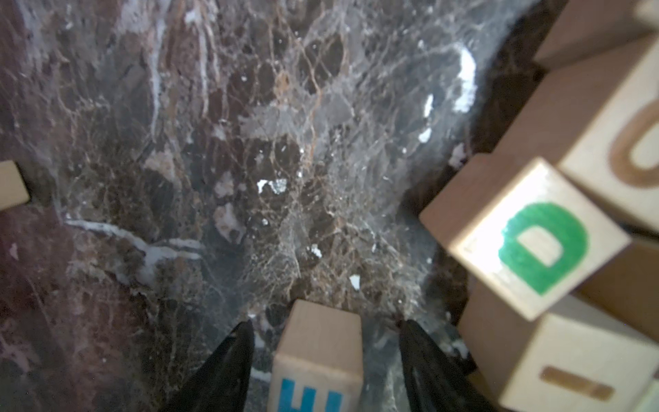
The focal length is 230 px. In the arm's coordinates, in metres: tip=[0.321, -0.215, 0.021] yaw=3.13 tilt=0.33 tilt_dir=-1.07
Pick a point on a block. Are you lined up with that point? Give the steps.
Block: at (318, 353)
Going straight down, the gripper lands at: (324, 330)
Offset right in the picture ≈ 0.001 m
Offset up in the picture ≈ 0.005 m, after correcting for the viewing angle (in raw pixels, the point is below the landing spot)
Picture right, in the arm's axes = (cos(yaw), sin(yaw)) = (cos(3.13), sin(3.13)) = (-1.000, 0.012)
Picture up, in the arm's axes = (-sin(yaw), cos(yaw)) = (-0.012, -1.000)
Move = offset right × picture right + offset up × picture up = 0.001 × (-1.000, 0.012) + 0.005 × (-0.012, -1.000) = (-0.001, -0.005) m
Goal = tip + move = (0.321, -0.215) + (-0.001, -0.005) = (0.320, -0.220) m
Distance to move = √((-0.001)² + (-0.005)²) = 0.005 m
Lined up (within 0.02 m)? 0.005 < 0.02, so yes
